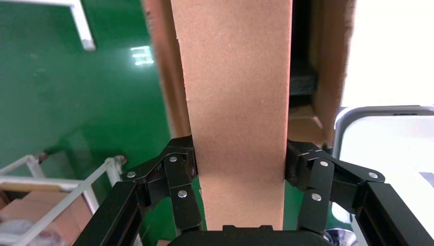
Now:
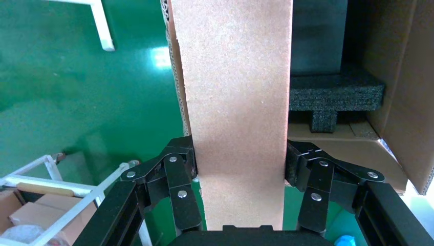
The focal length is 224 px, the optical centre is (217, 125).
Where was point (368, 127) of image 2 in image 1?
[309, 108]
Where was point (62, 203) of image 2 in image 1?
[49, 198]
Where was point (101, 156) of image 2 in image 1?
[84, 154]
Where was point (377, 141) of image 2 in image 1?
[314, 118]
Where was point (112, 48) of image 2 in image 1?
[93, 47]
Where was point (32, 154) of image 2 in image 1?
[10, 155]
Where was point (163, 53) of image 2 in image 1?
[144, 51]
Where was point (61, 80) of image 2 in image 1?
[41, 80]
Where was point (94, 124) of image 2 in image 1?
[77, 123]
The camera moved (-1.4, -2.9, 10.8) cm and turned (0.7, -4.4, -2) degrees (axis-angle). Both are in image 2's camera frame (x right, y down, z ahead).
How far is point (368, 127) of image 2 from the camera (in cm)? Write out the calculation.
Match in image 1: (309, 108)
Lens distortion: small
Without the rotation = (309, 108) rotated by (-0.7, 4.4, 2) degrees = (330, 114)
Shift in x = 330 - 368 = -38 px
Pixels from centre = 330 - 217 = 113 px
Depth = (focal length * move right - pixels from centre * move ahead) / shift = (224 * (-1.4) - 113 * 10.8) / (-38) = (-313.6 - 1220.4) / (-38) = -1534 / (-38) = 40.4 cm
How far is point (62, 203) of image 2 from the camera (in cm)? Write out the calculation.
Match in image 1: (49, 198)
Lens distortion: small
Without the rotation = (49, 198) rotated by (-0.7, 4.4, 2) degrees = (72, 192)
Shift in y = 192 - 203 = -11 px
Pixels from centre = 192 - 125 = 67 px
Depth = (focal length * move down - pixels from centre * move ahead) / shift = (224 * (-2.9) - 67 * 10.8) / (-11) = (-649.6 - 723.6) / (-11) = -1373.2 / (-11) = 124.8 cm
